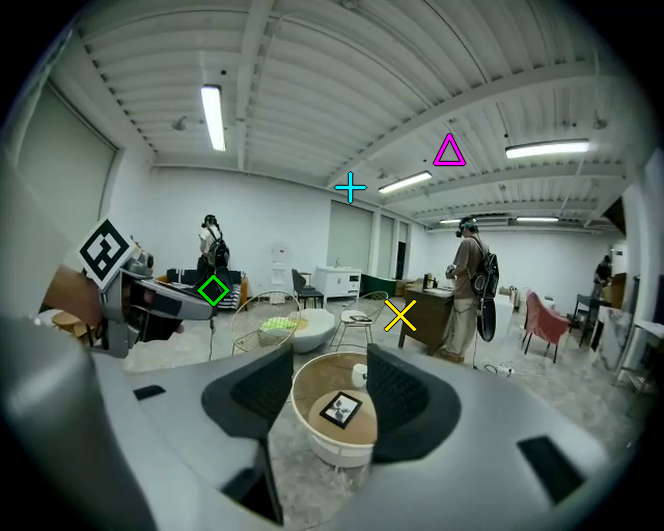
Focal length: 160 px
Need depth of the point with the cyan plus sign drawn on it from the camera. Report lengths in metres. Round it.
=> About 3.6 meters
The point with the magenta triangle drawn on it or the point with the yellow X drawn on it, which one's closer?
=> The point with the magenta triangle drawn on it
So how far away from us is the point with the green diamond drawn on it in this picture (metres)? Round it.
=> About 2.1 meters
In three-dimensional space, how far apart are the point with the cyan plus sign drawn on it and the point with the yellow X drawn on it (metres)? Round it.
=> About 3.2 meters
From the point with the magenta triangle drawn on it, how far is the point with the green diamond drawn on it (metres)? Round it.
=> About 4.2 meters
